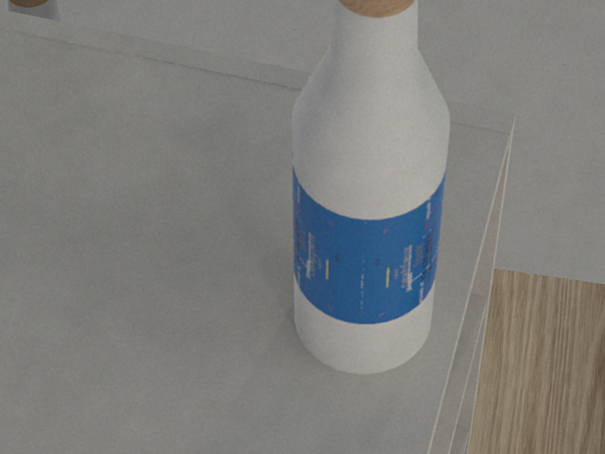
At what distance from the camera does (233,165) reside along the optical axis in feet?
2.96

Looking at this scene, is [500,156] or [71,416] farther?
[500,156]

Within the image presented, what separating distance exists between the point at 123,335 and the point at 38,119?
12.7cm

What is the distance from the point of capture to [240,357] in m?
0.84

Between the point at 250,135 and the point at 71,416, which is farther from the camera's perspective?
the point at 250,135

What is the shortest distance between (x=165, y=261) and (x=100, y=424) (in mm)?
86

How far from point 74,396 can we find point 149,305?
0.181 feet

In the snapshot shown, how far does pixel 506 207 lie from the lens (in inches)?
99.69

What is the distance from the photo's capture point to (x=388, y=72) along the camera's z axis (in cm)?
69.6

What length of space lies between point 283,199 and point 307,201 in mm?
137

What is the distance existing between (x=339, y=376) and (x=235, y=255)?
7.7 centimetres

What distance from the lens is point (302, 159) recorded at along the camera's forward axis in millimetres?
739

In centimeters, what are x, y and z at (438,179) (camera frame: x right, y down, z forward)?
(5.2, -1.8, 74.8)

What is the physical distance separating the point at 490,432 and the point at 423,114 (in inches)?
24.73

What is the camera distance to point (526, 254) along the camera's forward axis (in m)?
2.49

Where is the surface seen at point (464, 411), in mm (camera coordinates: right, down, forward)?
(94, 107, 1131)

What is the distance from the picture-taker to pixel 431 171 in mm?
737

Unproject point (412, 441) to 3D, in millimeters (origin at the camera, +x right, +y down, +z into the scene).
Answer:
(46, 90, 820)

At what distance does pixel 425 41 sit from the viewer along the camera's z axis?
2.69m

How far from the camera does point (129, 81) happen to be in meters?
0.93
